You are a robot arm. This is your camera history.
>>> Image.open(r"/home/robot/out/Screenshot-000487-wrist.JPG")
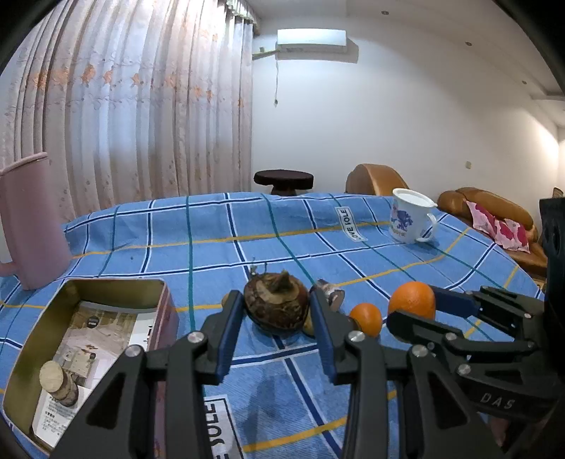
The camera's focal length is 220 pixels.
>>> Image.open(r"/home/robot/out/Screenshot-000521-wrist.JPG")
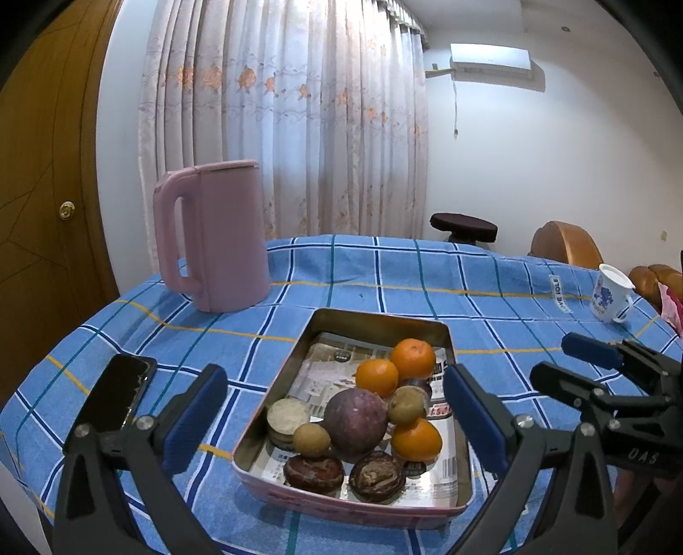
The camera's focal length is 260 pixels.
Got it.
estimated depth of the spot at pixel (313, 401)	22.5cm
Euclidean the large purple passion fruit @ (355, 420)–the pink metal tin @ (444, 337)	15.0cm
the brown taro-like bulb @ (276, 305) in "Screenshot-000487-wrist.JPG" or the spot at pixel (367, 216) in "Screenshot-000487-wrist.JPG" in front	The brown taro-like bulb @ (276, 305) in "Screenshot-000487-wrist.JPG"
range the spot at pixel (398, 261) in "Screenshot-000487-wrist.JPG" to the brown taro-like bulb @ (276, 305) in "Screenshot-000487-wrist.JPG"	30.3cm
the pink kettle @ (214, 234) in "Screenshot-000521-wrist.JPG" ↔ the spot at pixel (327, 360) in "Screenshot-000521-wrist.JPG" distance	22.0cm
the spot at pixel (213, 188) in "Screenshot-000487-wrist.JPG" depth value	188.5cm
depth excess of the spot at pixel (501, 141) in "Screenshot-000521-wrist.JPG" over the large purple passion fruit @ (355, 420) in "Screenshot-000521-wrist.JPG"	162.8cm
